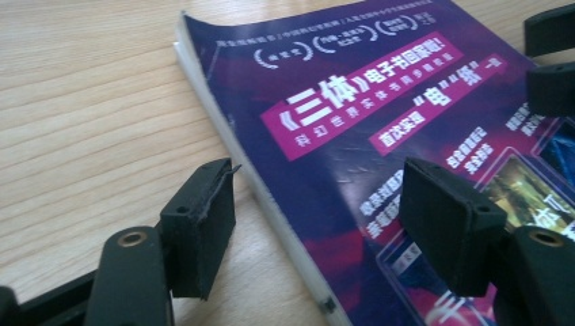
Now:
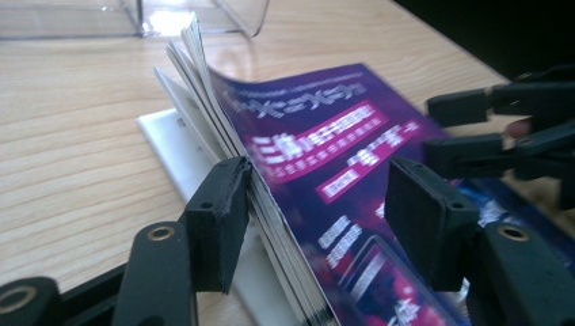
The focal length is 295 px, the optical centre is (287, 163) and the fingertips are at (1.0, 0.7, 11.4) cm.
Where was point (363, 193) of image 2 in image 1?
[431, 139]
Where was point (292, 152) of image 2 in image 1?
[342, 98]
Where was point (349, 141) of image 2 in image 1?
[415, 78]
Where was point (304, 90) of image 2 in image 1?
[359, 21]
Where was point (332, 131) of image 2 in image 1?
[395, 66]
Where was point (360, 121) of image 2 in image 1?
[428, 56]
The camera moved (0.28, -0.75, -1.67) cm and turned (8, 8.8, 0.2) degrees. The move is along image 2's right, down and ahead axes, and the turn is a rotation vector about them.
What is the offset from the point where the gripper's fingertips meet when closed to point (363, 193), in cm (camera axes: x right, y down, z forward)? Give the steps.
In image 1: (431, 139)
Lens distortion: small
With the camera's turn undone = (431, 139) rotated by (-8, -8.8, -0.2) degrees = (378, 180)
Shift in x = 378 - 363 = 15 px
Pixels from centre = 378 - 287 = 91 px
Depth = (focal length × move right - pixels from centre × move ahead) / shift = (295 × 0.28 - 91 × (-1.67)) / 15 = (82.6 - (-151.97)) / 15 = 234.57 / 15 = 15.6 cm
Right of the camera = (x - centre x) × depth / focal length = (363 - 287) × 15.6 / 295 = 4.0 cm
Down from the camera = (y - centre y) × depth / focal length = (193 - 163) × 15.6 / 295 = 1.6 cm
Offset = (right, down, depth) - fingertips = (4.0, 1.6, 15.6) - (1.0, 0.7, 11.4) = (3.0, 0.9, 4.2) cm
Would closing now pinch that exact spot? no
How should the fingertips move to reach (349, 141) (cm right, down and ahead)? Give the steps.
In image 1: (415, 78)
Lens distortion: small
With the camera's turn undone = (415, 78) rotated by (-8, -8.8, -0.2) degrees = (361, 124)
Shift in y = 124 - 141 = -17 px
Pixels from centre = 124 - 163 = -39 px
Depth = (focal length × move down - pixels from centre × move ahead) / shift = (295 × (-0.75) - (-39) × (-1.67)) / (-17) = (-221.25 - 65.13) / (-17) = -286.38 / (-17) = 16.8 cm
Right of the camera = (x - centre x) × depth / focal length = (349 - 287) × 16.8 / 295 = 3.5 cm
Down from the camera = (y - centre y) × depth / focal length = (141 - 163) × 16.8 / 295 = -1.3 cm
Offset = (right, down, depth) - fingertips = (3.5, -1.3, 16.8) - (1.0, 0.7, 11.4) = (2.5, -2.0, 5.4) cm
Would closing now pinch that exact spot? no
